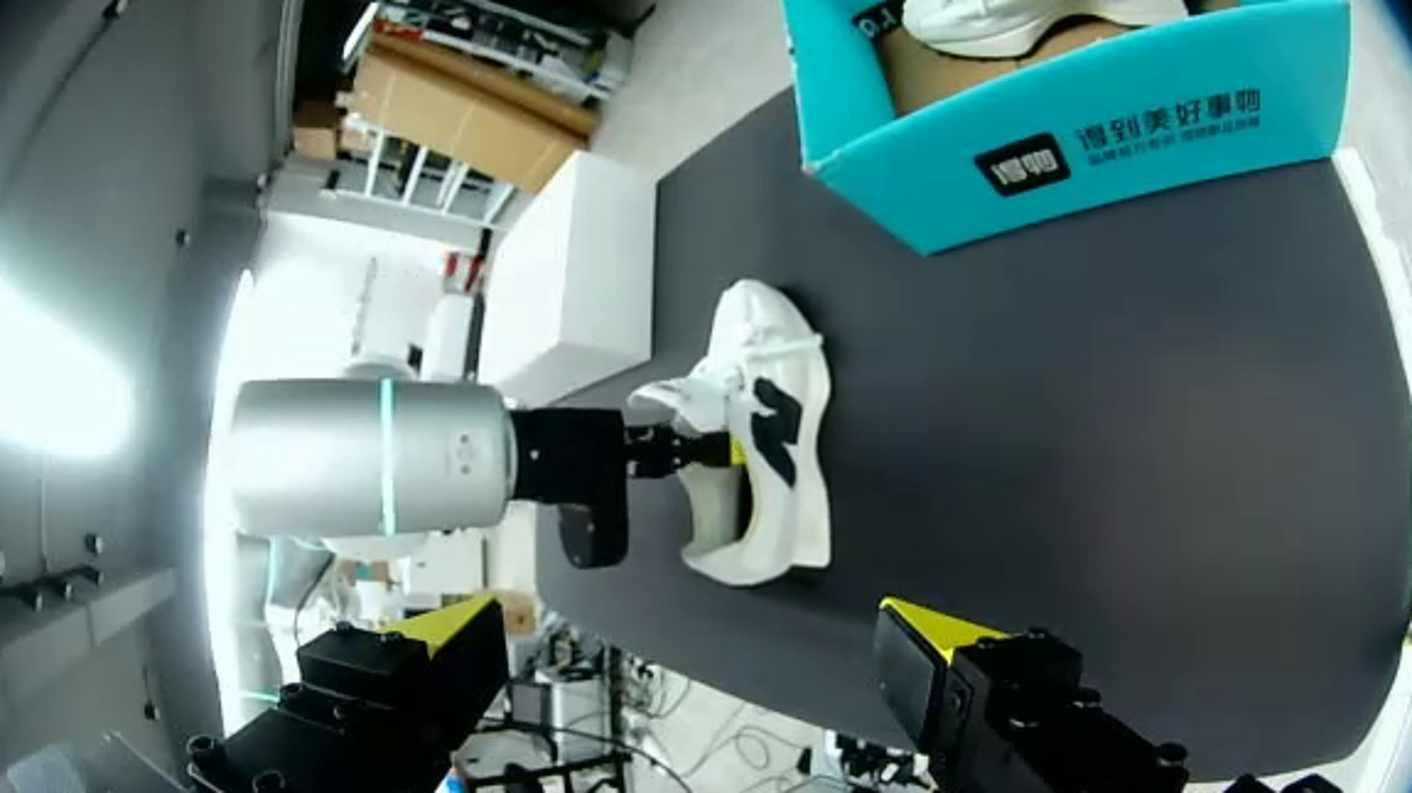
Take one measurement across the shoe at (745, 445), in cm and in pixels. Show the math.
Actual span ~ 23.1 cm
Opposite edges: (713, 323), (780, 572)
Span in the image = sqrt((780 - 713)**2 + (572 - 323)**2) = 258 px
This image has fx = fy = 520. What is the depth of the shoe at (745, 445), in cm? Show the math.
Depth = focal length * actual span / span in the image = 520 * 23.1 / 258 = 46.6 cm
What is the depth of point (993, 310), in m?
0.341
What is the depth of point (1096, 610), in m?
0.252
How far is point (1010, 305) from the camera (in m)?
0.328
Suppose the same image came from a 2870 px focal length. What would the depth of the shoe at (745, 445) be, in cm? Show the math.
Depth = focal length * actual span / span in the image = 2870 * 23.1 / 258 = 257.0 cm
